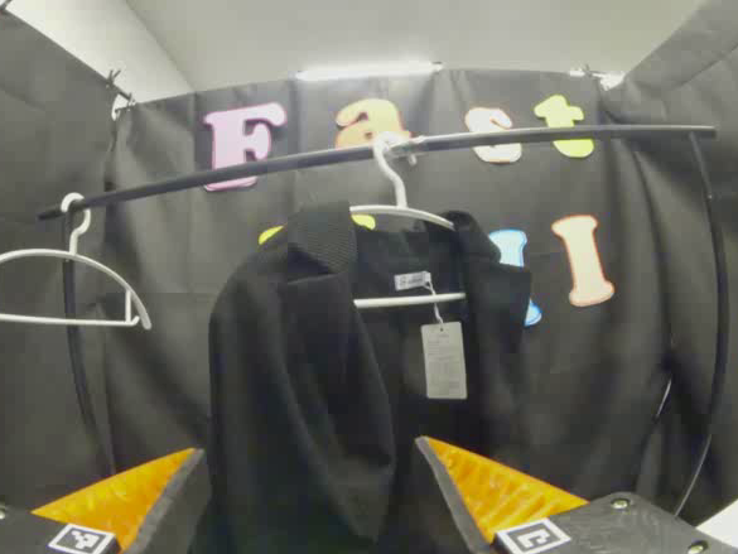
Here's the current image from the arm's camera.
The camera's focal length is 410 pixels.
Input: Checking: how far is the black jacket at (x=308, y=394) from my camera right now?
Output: ~27.7 centimeters
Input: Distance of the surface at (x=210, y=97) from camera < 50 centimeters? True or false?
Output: False
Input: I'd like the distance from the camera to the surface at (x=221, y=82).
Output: ~260.5 centimeters
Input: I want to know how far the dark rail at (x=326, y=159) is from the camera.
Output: ~42.7 centimeters
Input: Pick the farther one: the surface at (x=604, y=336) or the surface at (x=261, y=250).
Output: The surface at (x=604, y=336)
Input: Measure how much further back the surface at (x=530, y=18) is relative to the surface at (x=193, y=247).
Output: ~80.0 centimeters
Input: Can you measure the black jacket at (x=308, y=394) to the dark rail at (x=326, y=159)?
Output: ~28.6 centimeters
